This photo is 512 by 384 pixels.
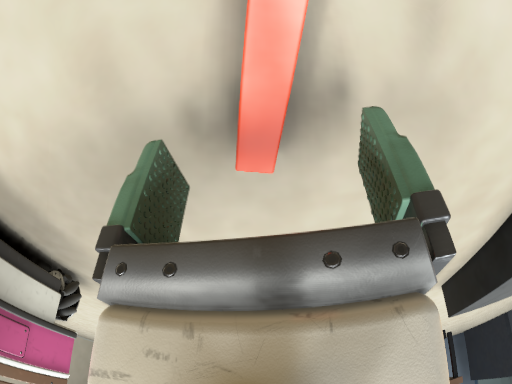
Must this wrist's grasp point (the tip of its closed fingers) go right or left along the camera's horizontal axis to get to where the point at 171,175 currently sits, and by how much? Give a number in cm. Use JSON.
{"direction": "left", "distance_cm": 4.7}

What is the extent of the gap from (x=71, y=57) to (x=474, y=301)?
70.2 centimetres

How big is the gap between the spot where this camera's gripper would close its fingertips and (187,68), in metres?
0.080

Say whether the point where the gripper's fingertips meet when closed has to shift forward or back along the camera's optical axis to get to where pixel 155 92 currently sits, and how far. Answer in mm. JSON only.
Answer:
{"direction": "forward", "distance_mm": 38}

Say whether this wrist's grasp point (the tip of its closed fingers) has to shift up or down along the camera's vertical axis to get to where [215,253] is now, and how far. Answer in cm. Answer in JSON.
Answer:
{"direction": "down", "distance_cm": 3.7}

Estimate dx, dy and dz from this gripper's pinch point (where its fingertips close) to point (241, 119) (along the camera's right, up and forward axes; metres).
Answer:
(-0.013, 0.023, 0.025)

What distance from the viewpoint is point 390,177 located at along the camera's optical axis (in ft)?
0.275

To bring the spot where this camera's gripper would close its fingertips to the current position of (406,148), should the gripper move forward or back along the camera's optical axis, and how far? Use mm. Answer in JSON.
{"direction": "back", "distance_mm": 44}

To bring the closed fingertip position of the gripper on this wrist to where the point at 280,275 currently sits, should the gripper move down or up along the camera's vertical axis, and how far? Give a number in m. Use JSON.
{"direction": "down", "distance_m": 0.040}

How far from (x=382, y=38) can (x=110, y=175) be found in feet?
0.846

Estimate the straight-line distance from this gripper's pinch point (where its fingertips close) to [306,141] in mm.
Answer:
83

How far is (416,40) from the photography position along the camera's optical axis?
0.424ft

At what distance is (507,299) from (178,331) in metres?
2.133

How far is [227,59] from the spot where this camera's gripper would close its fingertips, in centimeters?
6.9

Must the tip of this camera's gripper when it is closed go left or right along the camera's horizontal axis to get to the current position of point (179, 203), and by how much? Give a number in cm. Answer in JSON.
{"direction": "left", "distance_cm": 4.4}

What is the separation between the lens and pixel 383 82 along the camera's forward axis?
0.515 feet

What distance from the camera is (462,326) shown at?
204.9 cm

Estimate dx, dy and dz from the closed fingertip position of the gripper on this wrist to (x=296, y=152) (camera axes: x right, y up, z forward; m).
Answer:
(0.029, 0.012, 0.082)

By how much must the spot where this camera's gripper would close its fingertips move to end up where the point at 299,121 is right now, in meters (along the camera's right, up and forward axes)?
(0.028, 0.031, 0.058)

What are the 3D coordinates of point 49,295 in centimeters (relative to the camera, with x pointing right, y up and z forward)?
(-42.2, -21.2, 39.9)
